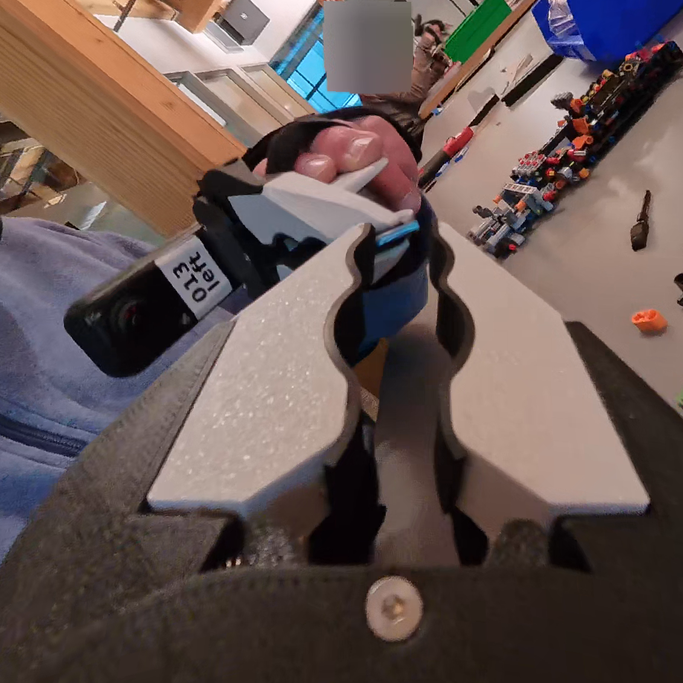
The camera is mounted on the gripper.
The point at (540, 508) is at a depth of 0.064 meters.
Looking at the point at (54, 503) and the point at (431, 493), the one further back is the point at (431, 493).
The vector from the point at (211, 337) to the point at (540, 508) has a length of 0.062 meters.
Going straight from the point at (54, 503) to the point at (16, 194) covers 5.487 meters.
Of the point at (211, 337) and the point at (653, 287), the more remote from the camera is the point at (653, 287).
